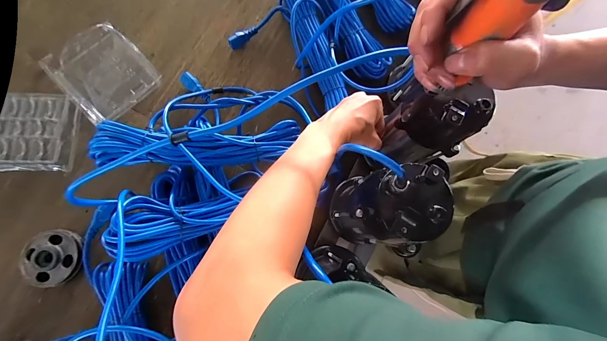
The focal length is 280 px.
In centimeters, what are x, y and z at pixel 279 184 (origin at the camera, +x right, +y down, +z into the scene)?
(-2.2, 1.2, 24.9)

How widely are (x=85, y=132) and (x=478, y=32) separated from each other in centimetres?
64.6

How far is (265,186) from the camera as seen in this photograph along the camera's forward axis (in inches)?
9.70

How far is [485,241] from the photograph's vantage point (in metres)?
0.383

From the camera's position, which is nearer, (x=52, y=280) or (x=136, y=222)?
(x=136, y=222)

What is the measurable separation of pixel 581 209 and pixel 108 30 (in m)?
0.755

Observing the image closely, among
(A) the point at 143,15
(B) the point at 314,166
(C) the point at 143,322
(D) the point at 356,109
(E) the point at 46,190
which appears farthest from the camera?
(A) the point at 143,15

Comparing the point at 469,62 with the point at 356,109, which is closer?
the point at 469,62

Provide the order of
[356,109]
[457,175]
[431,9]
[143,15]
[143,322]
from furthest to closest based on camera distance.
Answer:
[457,175] > [143,15] > [143,322] > [356,109] > [431,9]

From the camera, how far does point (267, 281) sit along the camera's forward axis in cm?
17.2

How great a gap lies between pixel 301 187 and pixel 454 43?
0.560 feet

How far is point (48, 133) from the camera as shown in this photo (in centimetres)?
50.0

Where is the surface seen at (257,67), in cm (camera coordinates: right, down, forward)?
(-9.6, -21.3, 57.1)

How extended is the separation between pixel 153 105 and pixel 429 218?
525 millimetres

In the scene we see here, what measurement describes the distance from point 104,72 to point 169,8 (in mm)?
191

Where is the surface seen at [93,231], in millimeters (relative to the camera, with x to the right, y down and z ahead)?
(-357, 104, 470)

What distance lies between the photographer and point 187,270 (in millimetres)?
437

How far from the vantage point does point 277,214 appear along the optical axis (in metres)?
0.221

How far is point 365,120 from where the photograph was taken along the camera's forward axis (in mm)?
375

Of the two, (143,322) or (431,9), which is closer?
(431,9)

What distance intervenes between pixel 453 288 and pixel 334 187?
25.5cm

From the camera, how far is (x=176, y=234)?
400 mm

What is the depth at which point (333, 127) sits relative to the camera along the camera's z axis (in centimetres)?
35.2
